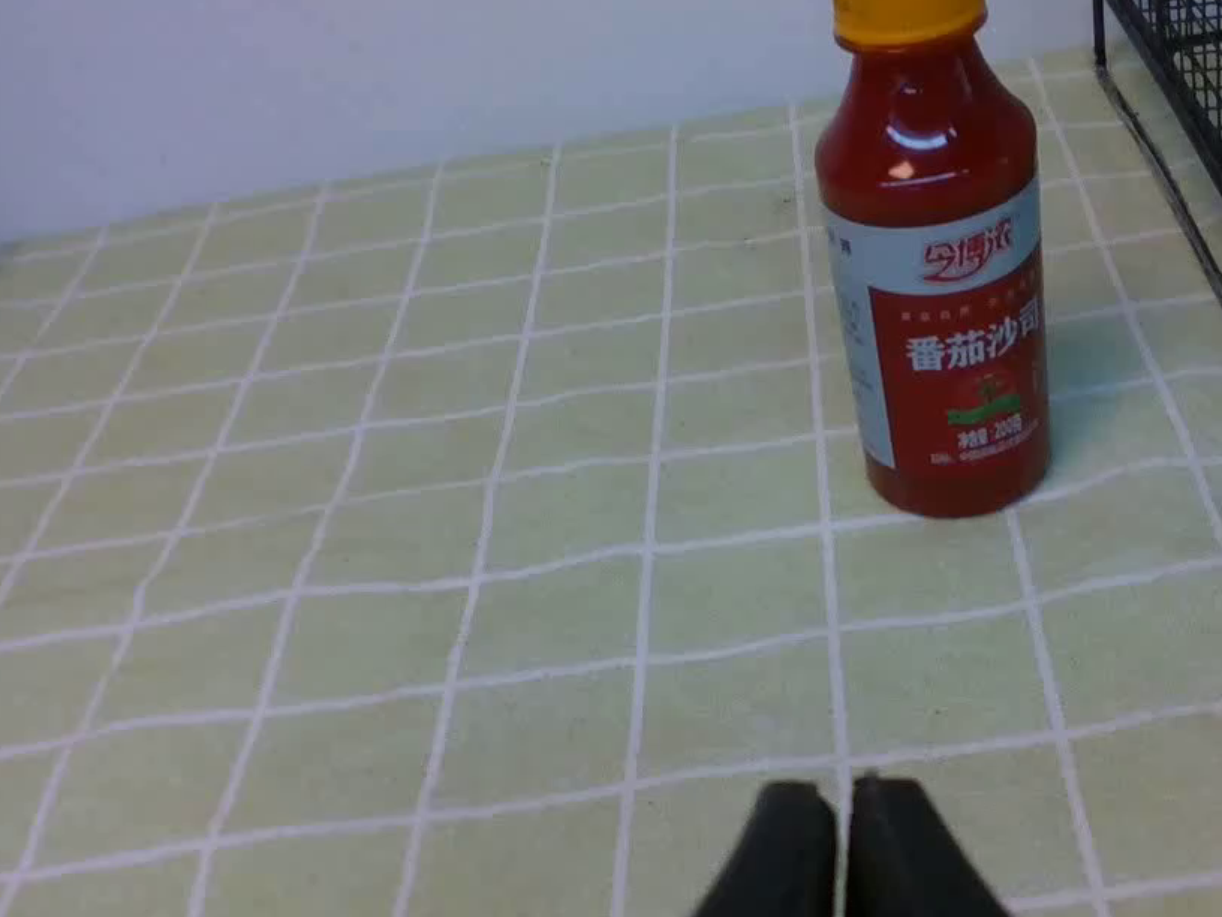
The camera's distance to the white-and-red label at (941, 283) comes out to 30.3 centimeters.
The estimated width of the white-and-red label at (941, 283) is 4.7 centimeters.
